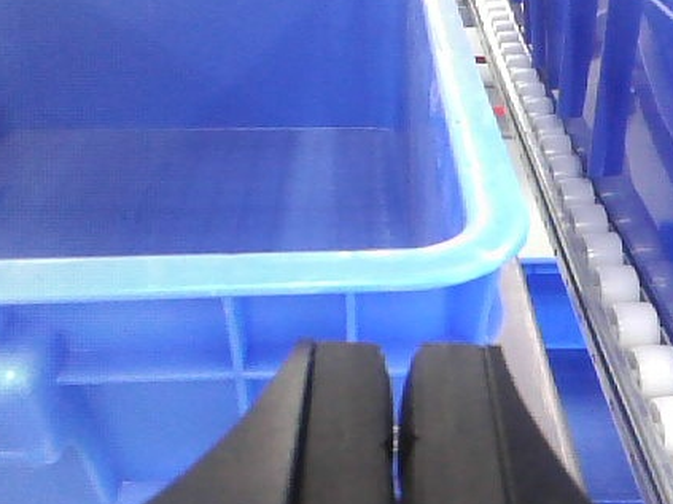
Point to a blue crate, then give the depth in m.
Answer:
[185,148], 0.559 m

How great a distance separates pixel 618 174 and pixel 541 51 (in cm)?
26.8

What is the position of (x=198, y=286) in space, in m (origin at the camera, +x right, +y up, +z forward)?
(-0.029, -0.007, 0.164)

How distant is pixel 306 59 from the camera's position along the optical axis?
21.55 inches

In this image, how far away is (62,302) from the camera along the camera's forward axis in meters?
0.171

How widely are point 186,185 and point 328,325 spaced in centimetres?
36.0

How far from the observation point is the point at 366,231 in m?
0.468

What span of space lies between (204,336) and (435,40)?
16.7 cm

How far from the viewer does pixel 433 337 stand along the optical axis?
0.184 metres

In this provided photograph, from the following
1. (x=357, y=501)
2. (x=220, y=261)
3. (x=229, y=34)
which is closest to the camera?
(x=357, y=501)

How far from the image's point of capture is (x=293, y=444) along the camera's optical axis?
9.2 cm

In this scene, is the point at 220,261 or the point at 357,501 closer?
the point at 357,501

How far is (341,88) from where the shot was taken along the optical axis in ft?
1.835

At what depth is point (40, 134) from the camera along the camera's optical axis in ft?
1.893

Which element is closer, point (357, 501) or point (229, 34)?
point (357, 501)

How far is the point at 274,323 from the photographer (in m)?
0.176

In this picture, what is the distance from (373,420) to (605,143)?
1.450 ft

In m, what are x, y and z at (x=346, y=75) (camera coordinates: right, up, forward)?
(0.007, 0.126, 0.554)
